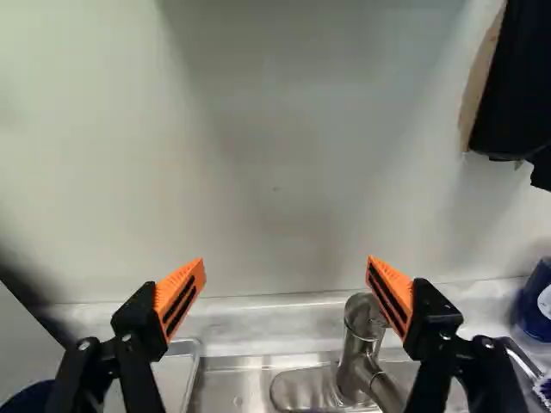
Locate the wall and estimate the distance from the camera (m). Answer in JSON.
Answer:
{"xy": [275, 155], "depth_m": 0.259}

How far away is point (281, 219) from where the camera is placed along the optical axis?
0.998 feet

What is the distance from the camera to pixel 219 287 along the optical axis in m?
0.37

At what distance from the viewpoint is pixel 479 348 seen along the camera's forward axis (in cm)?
9.7

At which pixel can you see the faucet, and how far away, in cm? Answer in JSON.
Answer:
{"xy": [351, 354], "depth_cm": 26.0}

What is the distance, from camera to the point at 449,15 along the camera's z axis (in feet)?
0.63

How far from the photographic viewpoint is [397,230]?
1.038 ft

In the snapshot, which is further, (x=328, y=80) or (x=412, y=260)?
(x=412, y=260)

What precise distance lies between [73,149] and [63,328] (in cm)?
35.1

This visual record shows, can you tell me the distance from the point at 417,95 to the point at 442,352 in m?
0.25

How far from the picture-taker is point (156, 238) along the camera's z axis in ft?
1.04

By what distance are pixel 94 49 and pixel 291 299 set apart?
1.377 ft

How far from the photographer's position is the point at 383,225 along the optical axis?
0.31 metres

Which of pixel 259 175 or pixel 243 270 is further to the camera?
pixel 243 270

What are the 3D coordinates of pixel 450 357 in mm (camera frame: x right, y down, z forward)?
(77, 66, 93)

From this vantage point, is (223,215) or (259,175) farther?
(223,215)

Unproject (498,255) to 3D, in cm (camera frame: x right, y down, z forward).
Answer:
(37.4, 7.3, 34.7)

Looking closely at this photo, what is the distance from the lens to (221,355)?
0.38m

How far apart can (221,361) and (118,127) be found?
0.40 meters
